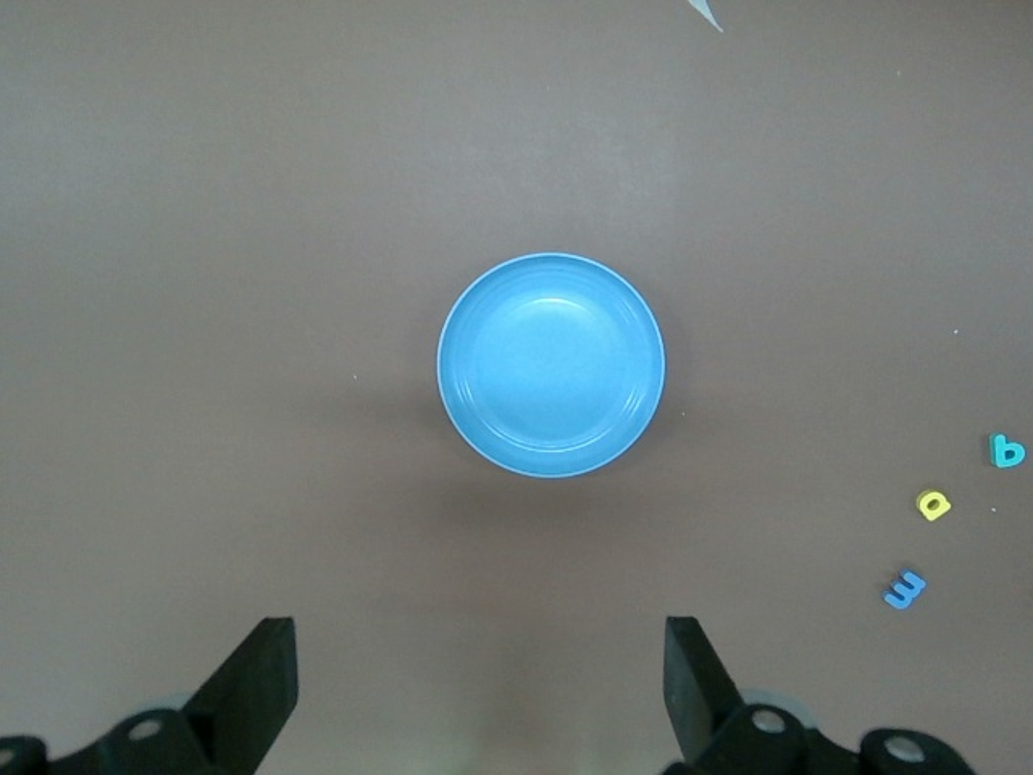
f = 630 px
Tell me if the blue plate would slide into a 30 centimeters opening without touching the sides.

yep

Give me the depth of the blue plate. Report lengths in centimetres. Tell me briefly.

Roughly 55.9 centimeters.

